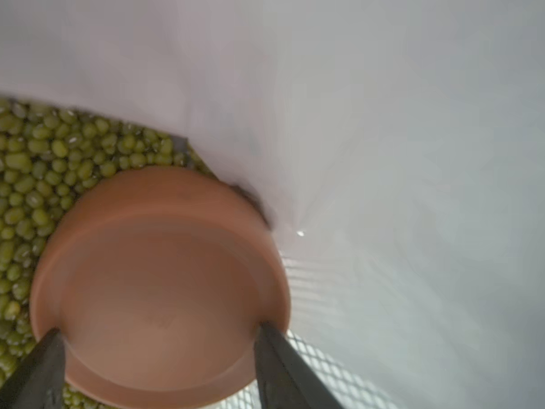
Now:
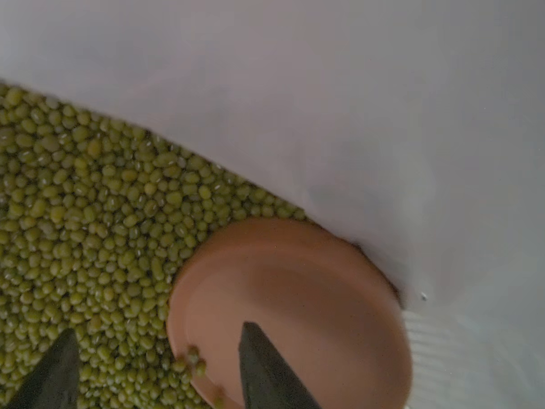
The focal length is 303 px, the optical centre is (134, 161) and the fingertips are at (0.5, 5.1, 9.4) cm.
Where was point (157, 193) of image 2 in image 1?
out of view
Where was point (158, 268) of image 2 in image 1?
[9, 254]
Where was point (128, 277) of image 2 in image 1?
out of view
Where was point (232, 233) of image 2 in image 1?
[101, 196]
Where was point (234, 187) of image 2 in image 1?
[97, 138]
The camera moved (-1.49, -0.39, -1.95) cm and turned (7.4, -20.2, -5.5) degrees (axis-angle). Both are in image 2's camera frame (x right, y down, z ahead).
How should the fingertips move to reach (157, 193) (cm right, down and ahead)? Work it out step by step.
In image 1: out of view, so can't triangulate
Depth by eye ≈ 12.9 cm
Right of the camera = (x - centre x) * depth / focal length = (157 - 134) * 12.9 / 303 = 1.0 cm
Down from the camera = (y - centre y) * depth / focal length = (193 - 161) * 12.9 / 303 = 1.4 cm
Offset = (right, down, depth) - fingertips = (1.0, 1.4, 12.9) - (0.5, 5.1, 9.4) = (0.5, -3.7, 3.5) cm
Would the fingertips close on that exact spot? no
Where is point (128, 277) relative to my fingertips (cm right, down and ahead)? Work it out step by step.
In image 1: out of view, so can't triangulate
Depth by eye ≈ 13.2 cm
Right of the camera ≈ -0.3 cm
Down from the camera ≈ 4.7 cm
Offset = (right, down, depth) - fingertips = (-0.3, 4.7, 13.2) - (0.5, 5.1, 9.4) = (-0.8, -0.4, 3.8) cm
Would the fingertips close on that exact spot? no
